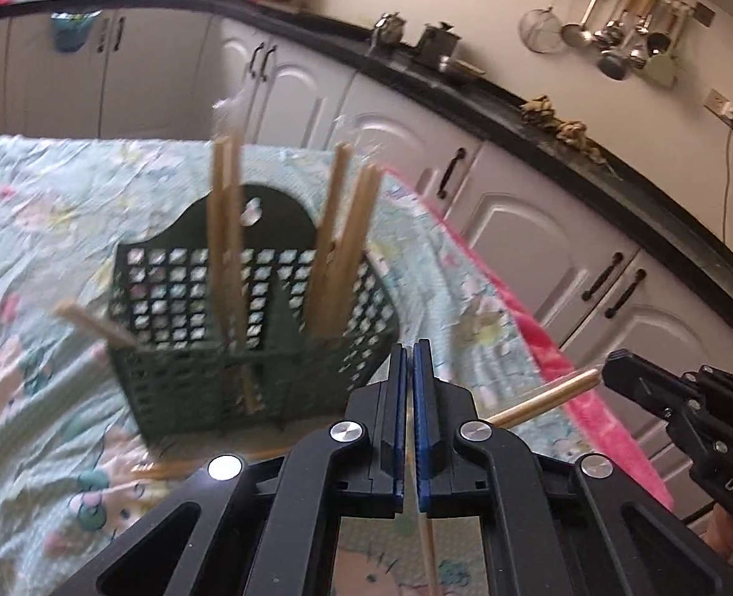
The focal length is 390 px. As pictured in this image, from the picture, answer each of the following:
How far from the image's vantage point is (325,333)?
0.286 metres

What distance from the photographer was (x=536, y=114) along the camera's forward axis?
0.943m

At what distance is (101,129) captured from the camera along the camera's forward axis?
1127 millimetres

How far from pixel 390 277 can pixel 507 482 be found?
41.1 centimetres

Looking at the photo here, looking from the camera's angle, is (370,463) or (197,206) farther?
(197,206)

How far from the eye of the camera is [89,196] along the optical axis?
1.227 feet

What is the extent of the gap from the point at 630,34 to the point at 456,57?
643 millimetres

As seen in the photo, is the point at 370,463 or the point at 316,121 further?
the point at 316,121

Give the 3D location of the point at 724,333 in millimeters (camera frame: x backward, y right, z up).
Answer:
(-520, 710, -93)

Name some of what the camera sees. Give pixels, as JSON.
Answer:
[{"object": "dark green slotted utensil basket", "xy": [255, 331]}]

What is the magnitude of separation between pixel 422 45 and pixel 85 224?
1166mm

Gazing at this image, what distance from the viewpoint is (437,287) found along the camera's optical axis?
0.475 metres

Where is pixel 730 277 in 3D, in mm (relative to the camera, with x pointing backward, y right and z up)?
(-650, 920, 27)

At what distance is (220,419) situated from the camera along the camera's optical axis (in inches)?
9.88

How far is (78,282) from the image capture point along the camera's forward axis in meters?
0.293

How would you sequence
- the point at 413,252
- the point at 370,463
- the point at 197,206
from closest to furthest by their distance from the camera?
the point at 370,463 → the point at 197,206 → the point at 413,252

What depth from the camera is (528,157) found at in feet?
2.181

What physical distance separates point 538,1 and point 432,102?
2.388 feet
